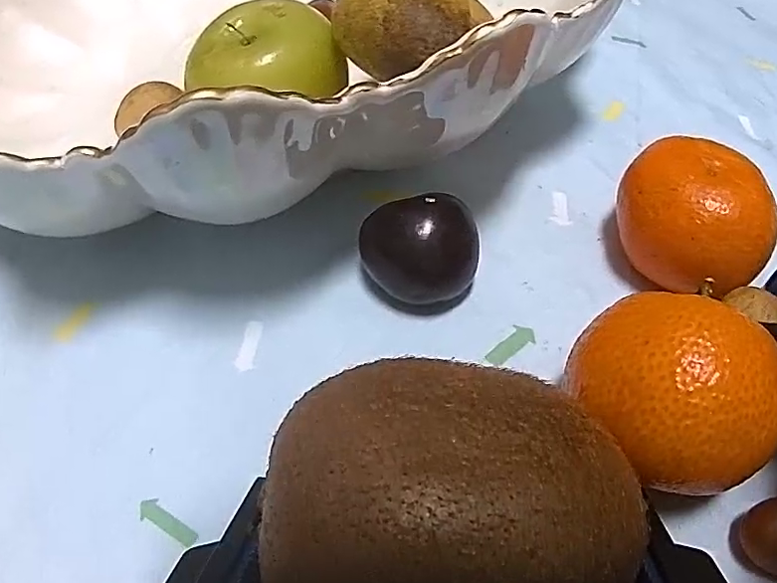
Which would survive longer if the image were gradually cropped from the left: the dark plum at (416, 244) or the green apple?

the dark plum

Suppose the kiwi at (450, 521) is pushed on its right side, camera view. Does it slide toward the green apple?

yes

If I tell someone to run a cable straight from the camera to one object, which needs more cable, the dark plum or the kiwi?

the dark plum

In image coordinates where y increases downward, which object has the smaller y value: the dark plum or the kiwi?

the dark plum

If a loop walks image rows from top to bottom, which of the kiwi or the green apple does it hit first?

the green apple

